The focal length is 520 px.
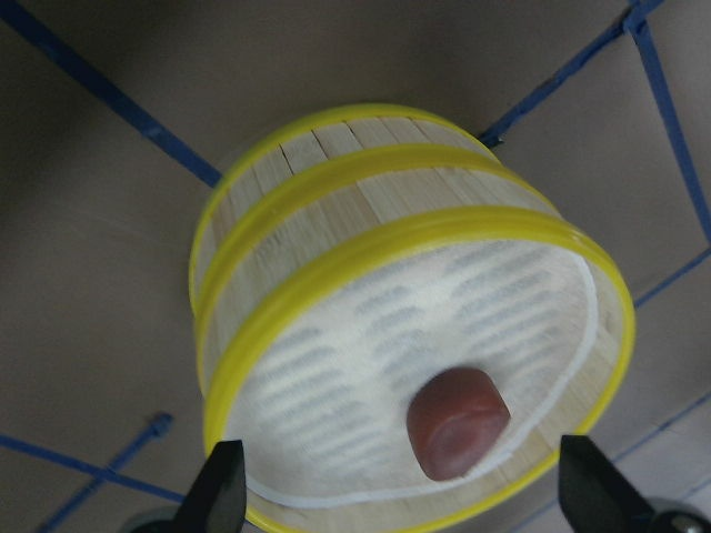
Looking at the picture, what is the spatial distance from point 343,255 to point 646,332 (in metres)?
0.414

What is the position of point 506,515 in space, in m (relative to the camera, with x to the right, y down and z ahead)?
(0.182, 0.305, 0.634)

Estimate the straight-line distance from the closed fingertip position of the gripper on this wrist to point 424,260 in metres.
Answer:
0.103

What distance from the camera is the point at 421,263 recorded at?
24.3cm

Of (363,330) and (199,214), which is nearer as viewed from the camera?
(363,330)

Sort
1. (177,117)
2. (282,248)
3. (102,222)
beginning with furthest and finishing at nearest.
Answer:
(102,222)
(177,117)
(282,248)

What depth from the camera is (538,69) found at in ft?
0.990

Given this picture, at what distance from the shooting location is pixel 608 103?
32.9 centimetres

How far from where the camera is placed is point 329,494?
31.6cm

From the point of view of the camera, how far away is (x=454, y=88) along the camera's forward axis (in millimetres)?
295

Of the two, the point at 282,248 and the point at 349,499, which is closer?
the point at 282,248

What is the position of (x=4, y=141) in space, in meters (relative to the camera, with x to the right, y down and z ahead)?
(-0.171, -0.061, 0.248)

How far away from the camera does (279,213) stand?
0.756ft

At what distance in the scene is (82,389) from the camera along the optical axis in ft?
1.136

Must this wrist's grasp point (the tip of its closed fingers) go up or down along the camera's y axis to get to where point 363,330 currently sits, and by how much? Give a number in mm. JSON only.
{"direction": "up", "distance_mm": 26}

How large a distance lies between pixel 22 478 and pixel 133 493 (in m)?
0.082

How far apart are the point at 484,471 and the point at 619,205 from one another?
21.7cm

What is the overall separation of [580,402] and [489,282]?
0.106 m

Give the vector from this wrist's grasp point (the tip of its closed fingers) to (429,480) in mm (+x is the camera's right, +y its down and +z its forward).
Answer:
(34, 80, 175)

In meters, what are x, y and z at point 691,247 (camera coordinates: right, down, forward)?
(0.282, -0.018, 0.436)

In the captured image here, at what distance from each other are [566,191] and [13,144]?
333mm

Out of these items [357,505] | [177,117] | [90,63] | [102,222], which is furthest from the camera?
[357,505]

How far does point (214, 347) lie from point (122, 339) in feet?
0.464

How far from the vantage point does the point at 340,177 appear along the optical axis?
0.231 metres

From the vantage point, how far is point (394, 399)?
30.0cm

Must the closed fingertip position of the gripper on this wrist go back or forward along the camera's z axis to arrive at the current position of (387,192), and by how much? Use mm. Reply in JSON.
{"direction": "forward", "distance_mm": 56}
